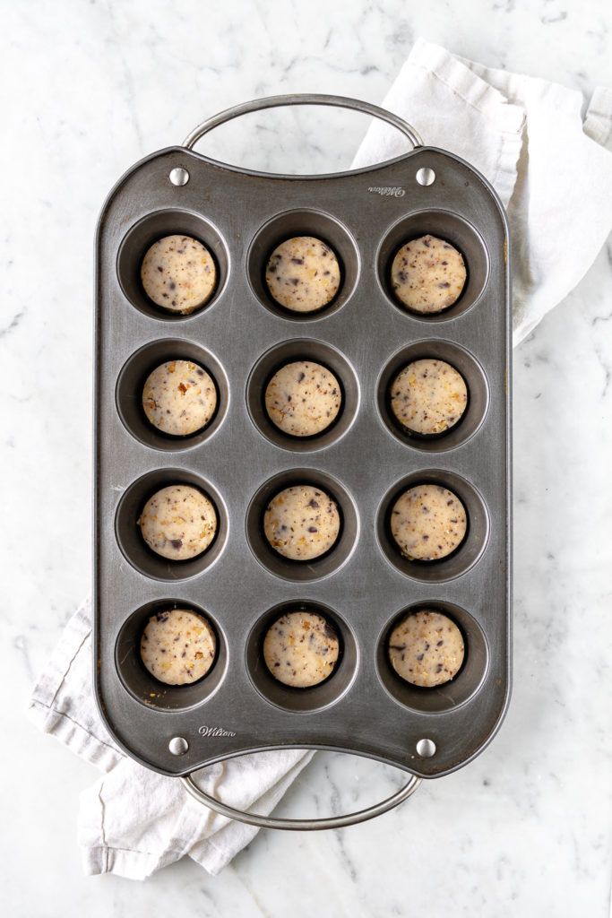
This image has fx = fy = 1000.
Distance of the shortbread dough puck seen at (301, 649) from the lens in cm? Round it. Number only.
65
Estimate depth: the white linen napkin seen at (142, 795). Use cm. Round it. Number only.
69
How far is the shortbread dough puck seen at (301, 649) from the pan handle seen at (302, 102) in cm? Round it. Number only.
35
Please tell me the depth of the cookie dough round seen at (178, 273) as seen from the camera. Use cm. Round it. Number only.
65
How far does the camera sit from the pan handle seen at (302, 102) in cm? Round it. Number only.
63
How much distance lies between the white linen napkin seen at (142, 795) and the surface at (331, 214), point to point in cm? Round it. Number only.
41
